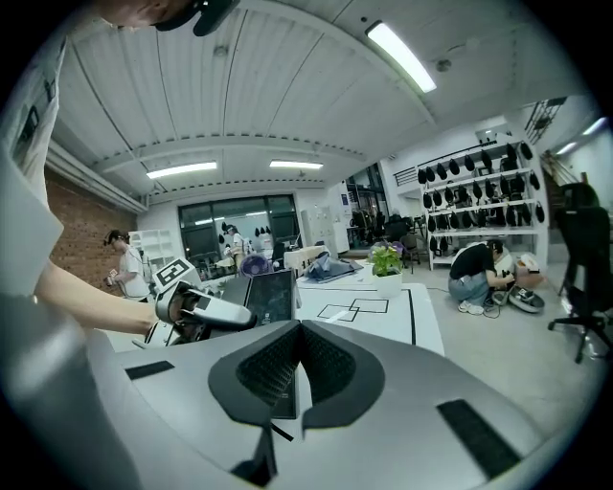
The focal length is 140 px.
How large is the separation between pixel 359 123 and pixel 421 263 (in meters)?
2.937

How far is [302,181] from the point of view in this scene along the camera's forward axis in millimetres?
4554

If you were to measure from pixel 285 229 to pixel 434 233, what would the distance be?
12.465 feet

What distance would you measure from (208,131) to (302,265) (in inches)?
111.05

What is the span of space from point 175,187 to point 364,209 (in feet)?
19.402

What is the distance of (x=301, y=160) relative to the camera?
3.194 meters

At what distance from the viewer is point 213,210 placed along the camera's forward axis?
3.600 metres

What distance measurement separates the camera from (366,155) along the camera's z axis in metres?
3.319

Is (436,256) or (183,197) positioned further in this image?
(183,197)

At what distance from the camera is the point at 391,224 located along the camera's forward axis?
9.416 feet

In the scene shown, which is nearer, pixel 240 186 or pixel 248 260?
pixel 248 260

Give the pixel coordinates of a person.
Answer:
[485, 267]

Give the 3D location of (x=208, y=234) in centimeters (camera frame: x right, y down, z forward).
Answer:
(-259.6, -38.1, 354.1)

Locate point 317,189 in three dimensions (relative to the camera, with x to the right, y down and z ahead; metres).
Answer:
(0.489, -2.052, 4.816)

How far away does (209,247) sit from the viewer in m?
3.549

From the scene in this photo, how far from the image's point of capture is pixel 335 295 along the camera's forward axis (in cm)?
46.2

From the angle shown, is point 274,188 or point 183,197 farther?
point 274,188

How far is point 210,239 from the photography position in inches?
140.41

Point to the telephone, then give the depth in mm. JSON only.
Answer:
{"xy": [271, 296], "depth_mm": 194}
